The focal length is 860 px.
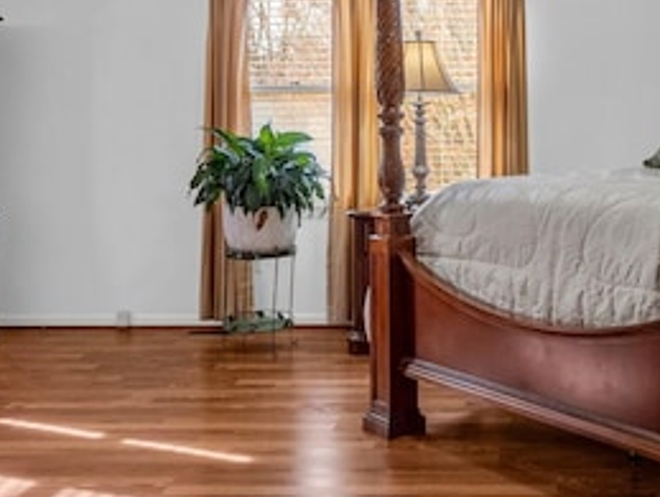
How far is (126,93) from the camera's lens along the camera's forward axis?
5.23 metres

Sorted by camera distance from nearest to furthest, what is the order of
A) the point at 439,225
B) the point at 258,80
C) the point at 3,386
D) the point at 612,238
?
the point at 612,238 < the point at 439,225 < the point at 3,386 < the point at 258,80

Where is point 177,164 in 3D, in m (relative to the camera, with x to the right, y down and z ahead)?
(-0.84, -0.50, 5.23)

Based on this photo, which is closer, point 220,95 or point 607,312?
point 607,312

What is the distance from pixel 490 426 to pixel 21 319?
3227 mm

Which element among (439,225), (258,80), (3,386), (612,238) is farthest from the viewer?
(258,80)

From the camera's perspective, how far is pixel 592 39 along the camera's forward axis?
4.64 metres

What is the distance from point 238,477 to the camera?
2981 mm

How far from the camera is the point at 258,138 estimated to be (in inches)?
183

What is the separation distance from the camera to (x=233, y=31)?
4949 millimetres

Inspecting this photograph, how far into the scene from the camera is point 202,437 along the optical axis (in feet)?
11.2

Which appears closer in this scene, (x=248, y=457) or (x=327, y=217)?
(x=248, y=457)

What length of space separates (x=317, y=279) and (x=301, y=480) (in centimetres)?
231

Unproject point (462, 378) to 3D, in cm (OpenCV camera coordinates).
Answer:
(45, 43, 294)

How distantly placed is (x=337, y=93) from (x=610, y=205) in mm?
2694

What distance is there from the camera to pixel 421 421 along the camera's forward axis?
10.7ft

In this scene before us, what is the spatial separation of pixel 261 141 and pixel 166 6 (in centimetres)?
115

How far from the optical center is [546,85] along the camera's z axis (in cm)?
472

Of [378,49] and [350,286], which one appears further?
[350,286]

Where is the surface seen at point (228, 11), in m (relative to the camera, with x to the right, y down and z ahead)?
(-0.56, -1.34, 4.94)

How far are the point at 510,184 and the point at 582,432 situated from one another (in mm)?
858

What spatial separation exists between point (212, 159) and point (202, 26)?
3.11ft

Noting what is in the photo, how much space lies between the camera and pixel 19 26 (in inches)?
209
